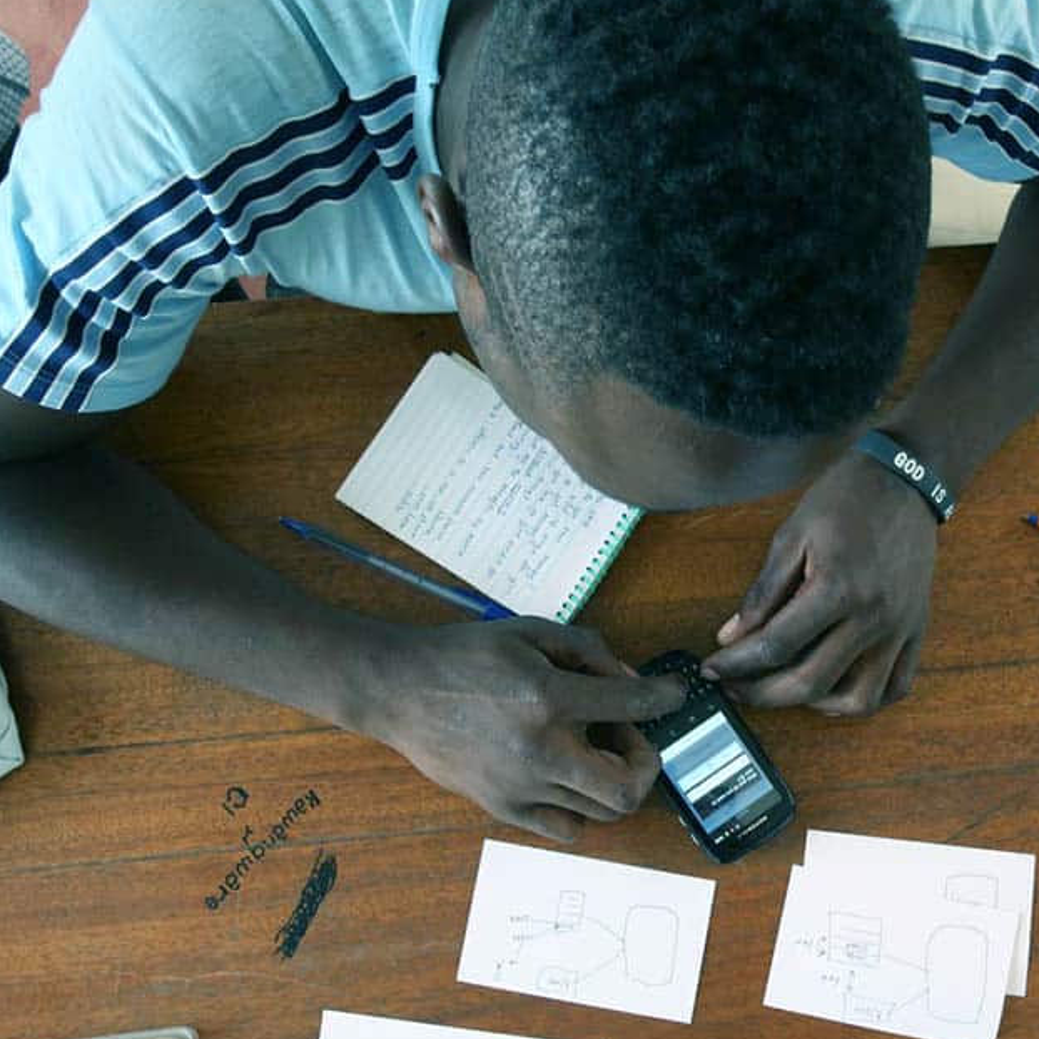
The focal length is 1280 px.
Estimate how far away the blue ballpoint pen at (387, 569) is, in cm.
87.5
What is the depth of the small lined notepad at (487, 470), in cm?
88.6
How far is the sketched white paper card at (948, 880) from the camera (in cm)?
85.1
